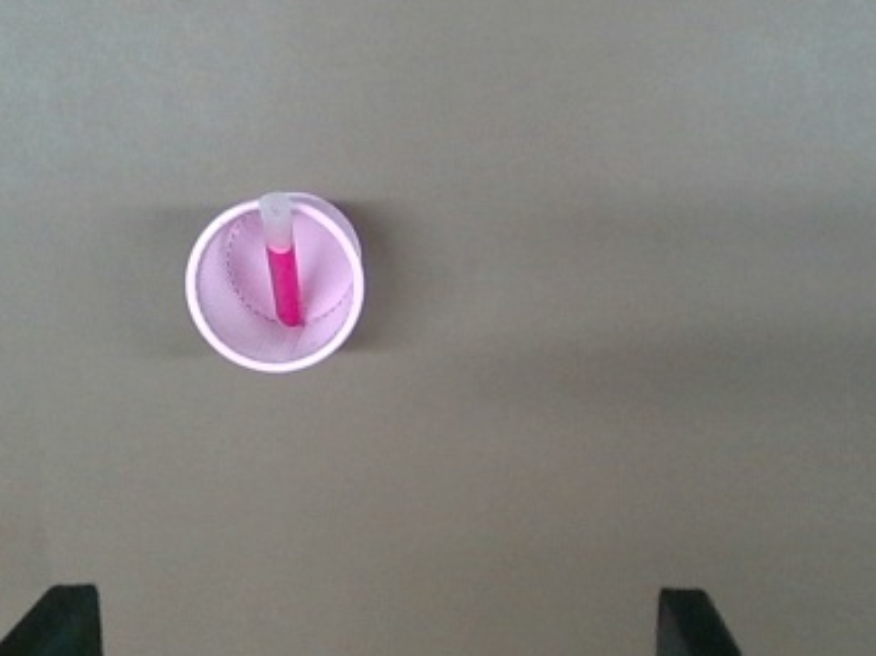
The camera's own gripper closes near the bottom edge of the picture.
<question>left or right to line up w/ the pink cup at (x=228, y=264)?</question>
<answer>left</answer>
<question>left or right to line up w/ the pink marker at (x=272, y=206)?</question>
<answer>left</answer>
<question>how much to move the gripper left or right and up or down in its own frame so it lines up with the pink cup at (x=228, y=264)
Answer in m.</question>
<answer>0.113 metres to the left; 0.042 metres up</answer>
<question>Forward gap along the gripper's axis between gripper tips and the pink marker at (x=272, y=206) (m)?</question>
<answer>0.302 metres</answer>
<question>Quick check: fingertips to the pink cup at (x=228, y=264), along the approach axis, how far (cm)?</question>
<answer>38.9 centimetres</answer>
